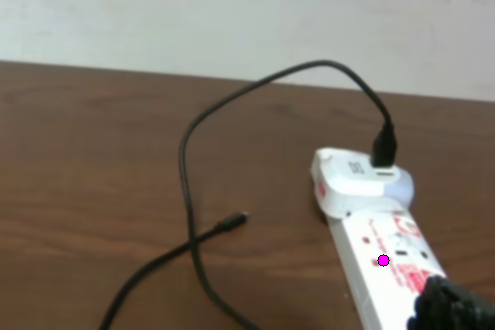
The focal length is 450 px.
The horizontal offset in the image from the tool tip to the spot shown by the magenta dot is 14 centimeters right.
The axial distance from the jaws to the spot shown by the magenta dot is 19 centimeters.
